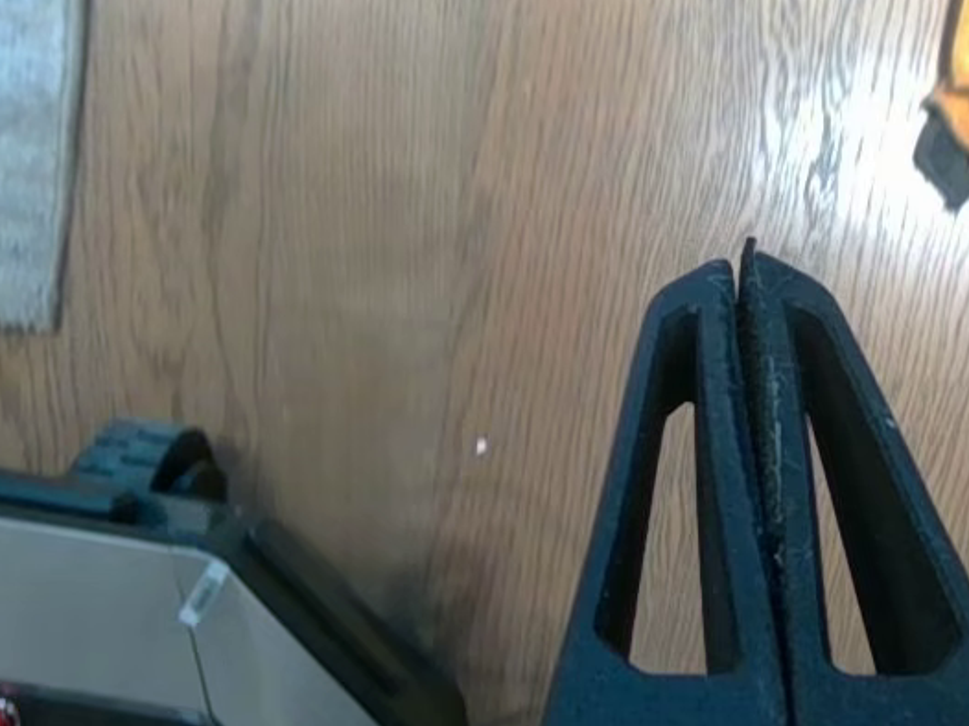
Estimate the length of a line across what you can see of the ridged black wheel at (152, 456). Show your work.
Actual size ≈ 8.4 cm
Endpoints: (88, 448), (217, 466)
Size in pixels = sqrt((217 - 88)^2 + (466 - 448)^2) = 130 px
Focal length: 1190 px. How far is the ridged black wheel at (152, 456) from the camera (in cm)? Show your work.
Depth = focal length * actual size / size in pixels = 1190 * 8.4 / 130 = 76.9 cm
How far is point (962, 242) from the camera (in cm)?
81.2
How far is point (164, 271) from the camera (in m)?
0.83
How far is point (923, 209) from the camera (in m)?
0.81
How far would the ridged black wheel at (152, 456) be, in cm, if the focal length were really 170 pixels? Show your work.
Depth = focal length * actual size / size in pixels = 170 * 8.4 / 130 = 11.0 cm
